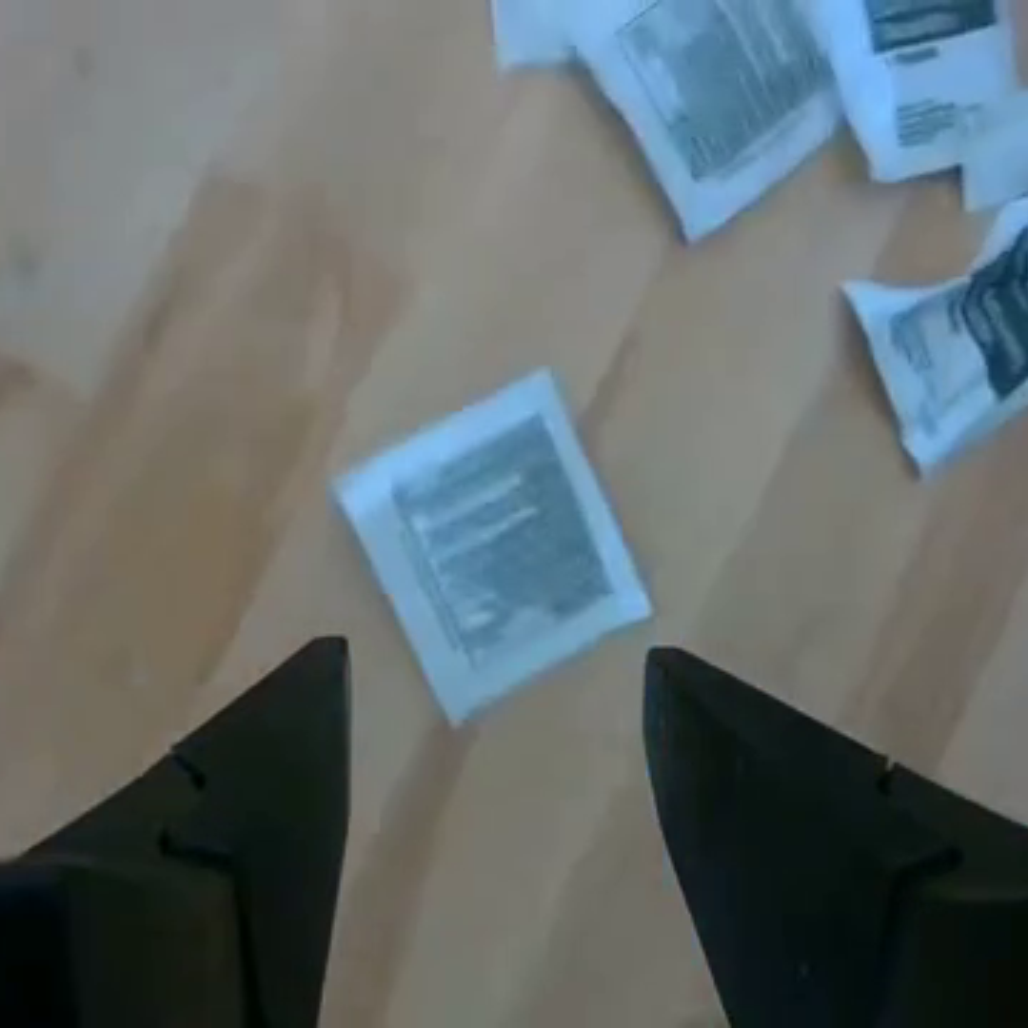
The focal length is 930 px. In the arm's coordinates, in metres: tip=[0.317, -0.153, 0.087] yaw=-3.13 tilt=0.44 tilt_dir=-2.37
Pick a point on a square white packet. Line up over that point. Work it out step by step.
Square white packet: at (478, 504)
Spot straight below the gripper: (351, 600)
Offset right in the picture: about 0.025 m
Offset up in the picture: about 0.019 m
Picture right, in the arm's axes = (cos(yaw), sin(yaw)) = (cos(-3.13), sin(-3.13)) = (-1.000, -0.012)
Picture up, in the arm's axes = (-sin(yaw), cos(yaw)) = (0.012, -1.000)
Move = offset right * picture right + offset up * picture up = 0.025 * (-1.000, -0.012) + 0.019 * (0.012, -1.000) = (-0.025, -0.019) m
New position = tip + move = (0.317, -0.153) + (-0.025, -0.019) = (0.292, -0.172) m
Distance to move = sqrt((-0.025)^2 + (-0.019)^2) = 0.031 m
Lined up to begin with (within 0.02 m)? 0.031 >= 0.02, so no
